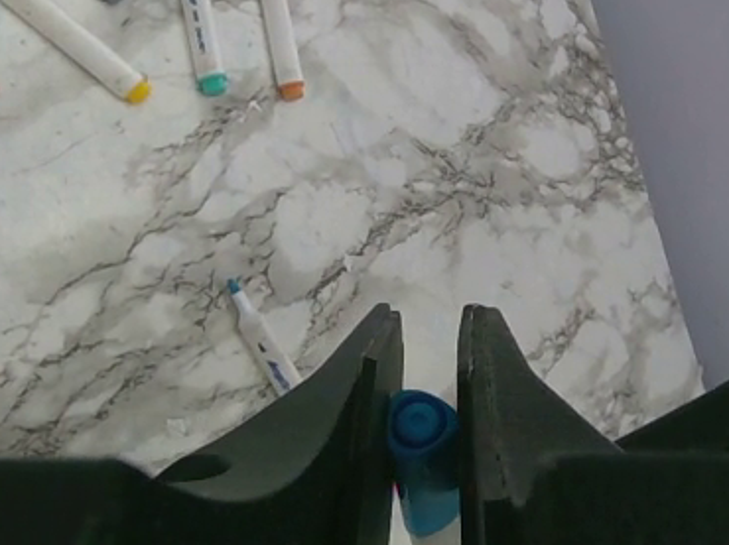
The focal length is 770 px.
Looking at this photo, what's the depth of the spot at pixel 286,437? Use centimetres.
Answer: 8.7 centimetres.
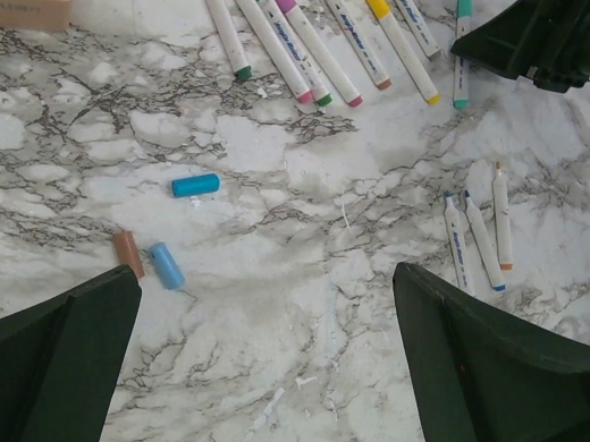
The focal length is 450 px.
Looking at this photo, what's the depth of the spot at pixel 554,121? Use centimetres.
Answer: 53.1 centimetres.
